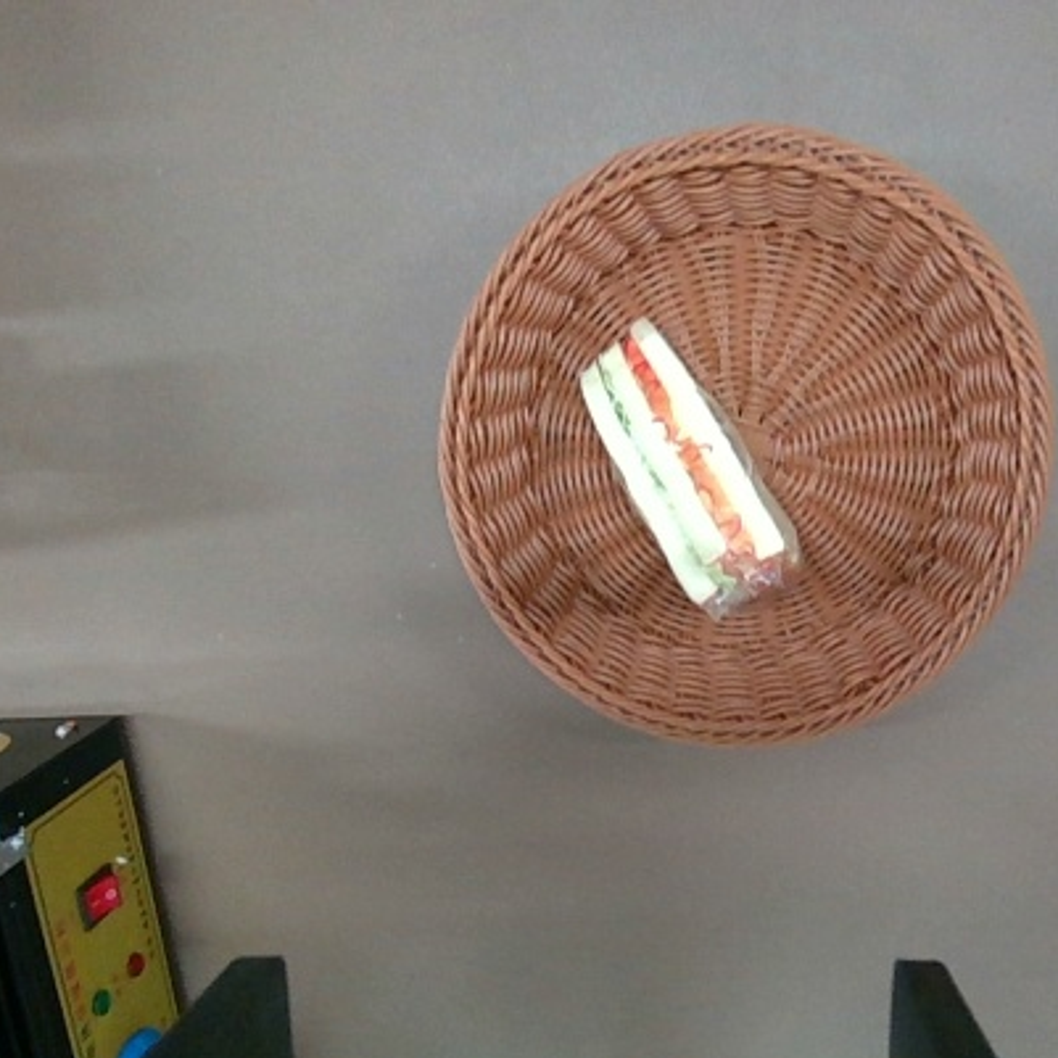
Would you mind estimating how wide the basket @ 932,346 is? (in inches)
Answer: 11.3 inches or so.
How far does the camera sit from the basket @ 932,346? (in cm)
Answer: I'd estimate 51.3 centimeters.
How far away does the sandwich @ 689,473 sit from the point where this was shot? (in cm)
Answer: Its depth is about 44.9 centimeters.
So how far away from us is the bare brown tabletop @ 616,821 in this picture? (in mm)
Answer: 604 millimeters.
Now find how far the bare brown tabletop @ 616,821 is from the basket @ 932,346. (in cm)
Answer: My estimate is 31.6 centimeters.
